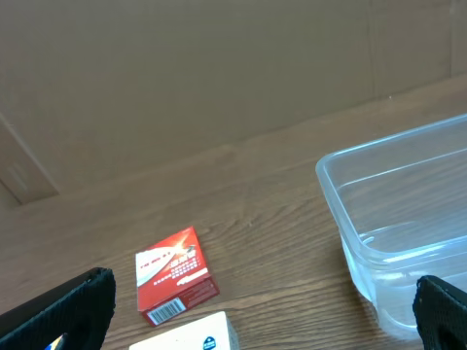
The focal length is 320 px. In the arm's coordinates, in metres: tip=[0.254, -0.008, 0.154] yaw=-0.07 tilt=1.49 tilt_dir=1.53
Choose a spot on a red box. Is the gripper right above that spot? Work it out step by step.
Red box: pixel (177, 286)
Spot straight below the gripper: below the image
Gap right in the image: about -0.122 m
Gap up in the image: about 0.137 m
Image right, in the arm's axes = (cos(yaw), sin(yaw)) = (cos(-0.07), sin(-0.07)) = (0.998, -0.070)
Image up, in the arm's axes = (-sin(yaw), cos(yaw)) = (0.070, 0.998)
Move = gap right * image right + gap up * image up = -0.122 * (0.998, -0.070) + 0.137 * (0.070, 0.998) = (-0.112, 0.145) m
Goal = tip + move = (0.254, -0.008) + (-0.112, 0.145) = (0.142, 0.137) m
Length of the move = sqrt((-0.112)^2 + 0.145^2) = 0.183 m
Lined up (within 0.02 m)? 0.183 >= 0.02, so no
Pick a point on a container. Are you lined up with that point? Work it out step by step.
Container: pixel (449, 193)
Spot straight below the gripper: below the image
Gap right in the image: about 0.162 m
Gap up in the image: about 0.216 m
Image right, in the arm's axes = (cos(yaw), sin(yaw)) = (cos(-0.07), sin(-0.07)) = (0.998, -0.070)
Image up, in the arm's axes = (-sin(yaw), cos(yaw)) = (0.070, 0.998)
Move = gap right * image right + gap up * image up = 0.162 * (0.998, -0.070) + 0.216 * (0.070, 0.998) = (0.177, 0.204) m
Goal = tip + move = (0.254, -0.008) + (0.177, 0.204) = (0.431, 0.196) m
Length of the move = sqrt(0.177^2 + 0.204^2) = 0.270 m
Lined up (within 0.02 m)? 0.270 >= 0.02, so no
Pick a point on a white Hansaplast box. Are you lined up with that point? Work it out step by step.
White Hansaplast box: pixel (207, 334)
Spot straight below the gripper: below the image
Gap right in the image: about -0.080 m
Gap up in the image: about 0.079 m
Image right, in the arm's axes = (cos(yaw), sin(yaw)) = (cos(-0.07), sin(-0.07)) = (0.998, -0.070)
Image up, in the arm's axes = (-sin(yaw), cos(yaw)) = (0.070, 0.998)
Move = gap right * image right + gap up * image up = -0.080 * (0.998, -0.070) + 0.079 * (0.070, 0.998) = (-0.074, 0.084) m
Goal = tip + move = (0.254, -0.008) + (-0.074, 0.084) = (0.180, 0.076) m
Length of the move = sqrt((-0.074)^2 + 0.084^2) = 0.112 m
Lined up (within 0.02 m)? 0.112 >= 0.02, so no
